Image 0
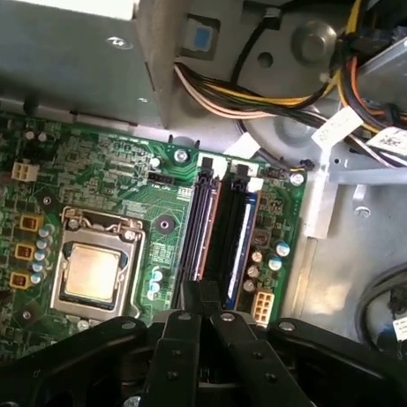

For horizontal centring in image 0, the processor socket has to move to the right.
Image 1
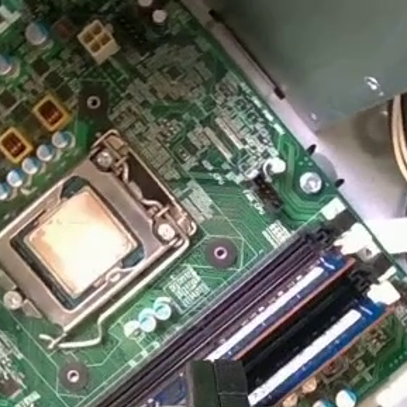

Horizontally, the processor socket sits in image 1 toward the left.
